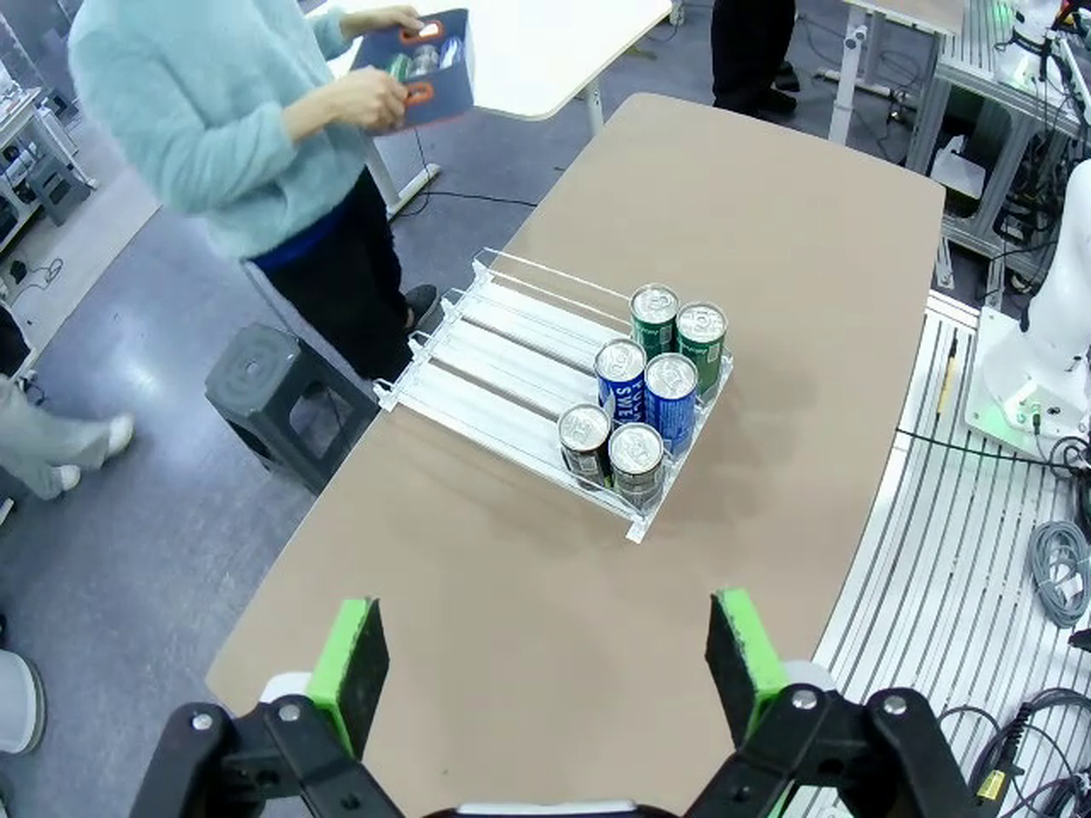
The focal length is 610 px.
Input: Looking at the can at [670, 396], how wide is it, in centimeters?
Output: Around 4.9 cm
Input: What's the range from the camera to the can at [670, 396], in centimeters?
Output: Around 56.9 cm
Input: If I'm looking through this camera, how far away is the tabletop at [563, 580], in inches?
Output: Around 25.4 in
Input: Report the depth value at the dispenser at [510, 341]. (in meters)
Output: Around 0.796 m
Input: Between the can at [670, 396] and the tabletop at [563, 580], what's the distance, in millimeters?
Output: Around 232 mm
